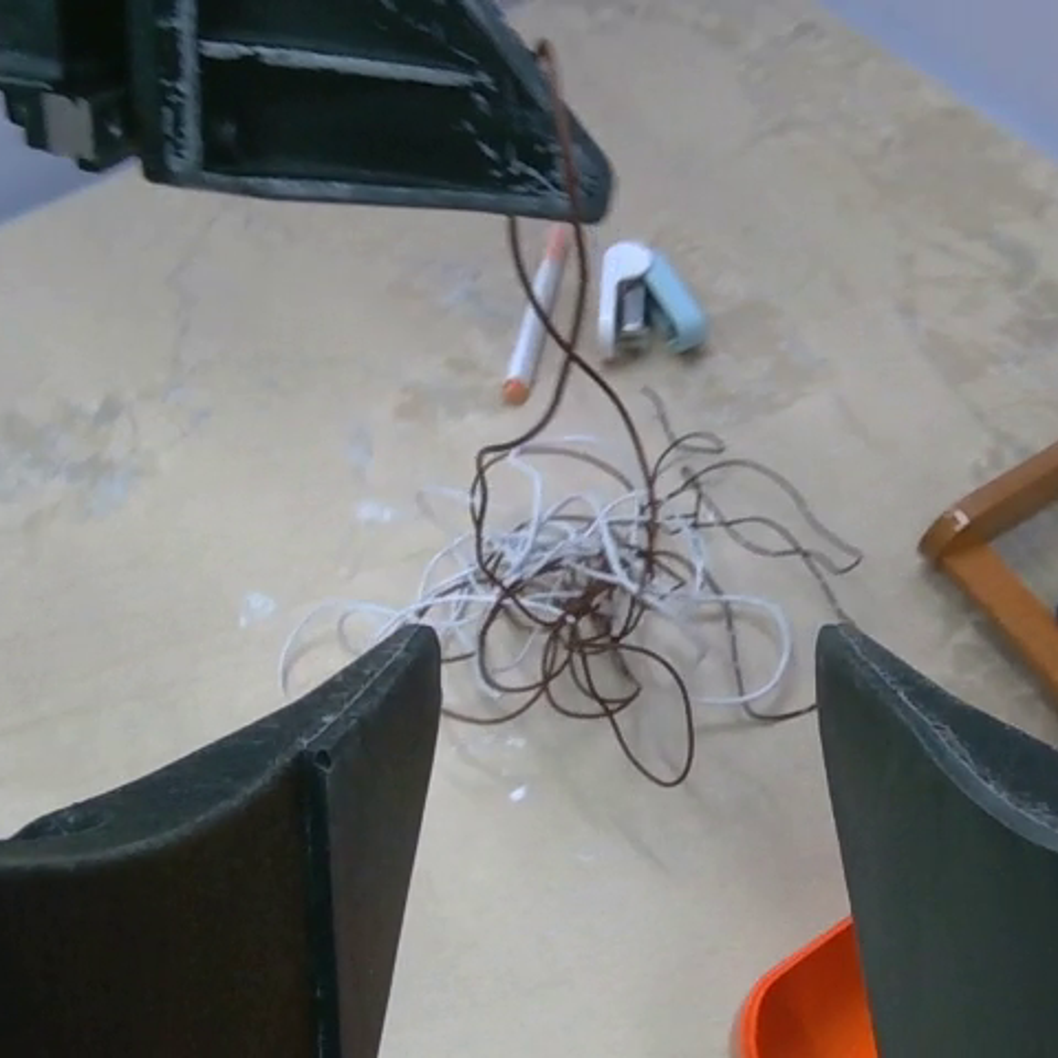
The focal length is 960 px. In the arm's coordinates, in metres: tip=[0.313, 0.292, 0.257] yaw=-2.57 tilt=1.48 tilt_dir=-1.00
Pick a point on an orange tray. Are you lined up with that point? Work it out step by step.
Orange tray: pixel (807, 1008)
Going straight down, the gripper lands at: (657, 951)
Error right in the image ≈ 0.054 m
Error up in the image ≈ -0.020 m
Image right, in the arm's axes = (cos(yaw), sin(yaw)) = (cos(-2.57), sin(-2.57)) = (-0.841, -0.541)
Image up, in the arm's axes = (-sin(yaw), cos(yaw)) = (0.541, -0.841)
Move = error right × image right + error up × image up = 0.054 × (-0.841, -0.541) + (-0.020) × (0.541, -0.841) = (-0.056, -0.012) m
New position = tip + move = (0.313, 0.292) + (-0.056, -0.012) = (0.257, 0.280) m
Length of the move = √((-0.056)² + (-0.012)²) = 0.057 m
Lined up (within 0.02 m)? 0.057 ≥ 0.02, so no
